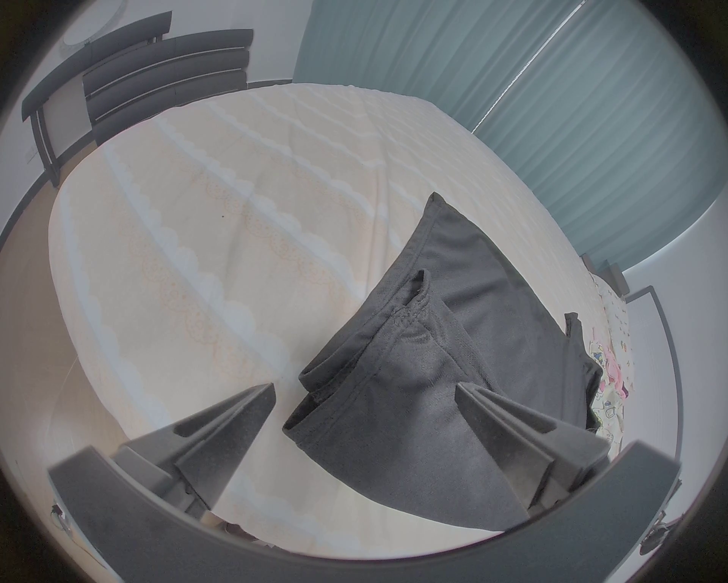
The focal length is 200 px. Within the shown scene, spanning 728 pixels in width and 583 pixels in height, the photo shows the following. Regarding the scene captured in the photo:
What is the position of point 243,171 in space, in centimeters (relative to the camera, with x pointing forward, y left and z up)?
(15.3, 11.4, 11.6)

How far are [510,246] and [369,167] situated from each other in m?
0.277

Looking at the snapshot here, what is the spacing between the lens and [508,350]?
0.179 m

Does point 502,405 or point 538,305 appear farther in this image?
point 538,305

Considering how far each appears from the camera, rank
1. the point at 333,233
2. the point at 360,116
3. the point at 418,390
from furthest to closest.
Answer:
1. the point at 360,116
2. the point at 333,233
3. the point at 418,390

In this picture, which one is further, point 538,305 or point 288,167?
point 538,305

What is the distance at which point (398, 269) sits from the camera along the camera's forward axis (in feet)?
0.529

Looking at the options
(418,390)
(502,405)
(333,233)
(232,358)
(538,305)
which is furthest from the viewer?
(538,305)

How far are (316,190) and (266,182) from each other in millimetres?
48

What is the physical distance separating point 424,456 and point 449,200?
30.7 cm

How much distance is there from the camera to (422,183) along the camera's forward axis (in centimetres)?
25.7

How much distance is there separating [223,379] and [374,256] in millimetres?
138

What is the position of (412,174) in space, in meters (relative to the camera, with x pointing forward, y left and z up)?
(0.259, -0.073, 0.172)

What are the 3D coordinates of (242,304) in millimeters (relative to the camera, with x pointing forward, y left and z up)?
(111, 75, -8)

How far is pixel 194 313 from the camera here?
3.80 inches

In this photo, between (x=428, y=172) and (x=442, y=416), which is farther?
(x=428, y=172)

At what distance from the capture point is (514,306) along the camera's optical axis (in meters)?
0.216

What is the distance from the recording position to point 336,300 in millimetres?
136

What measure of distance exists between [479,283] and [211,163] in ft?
1.020

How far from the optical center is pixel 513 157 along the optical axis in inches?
38.03

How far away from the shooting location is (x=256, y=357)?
10.2 cm

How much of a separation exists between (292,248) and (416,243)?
0.372 ft

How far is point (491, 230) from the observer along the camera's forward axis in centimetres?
28.7
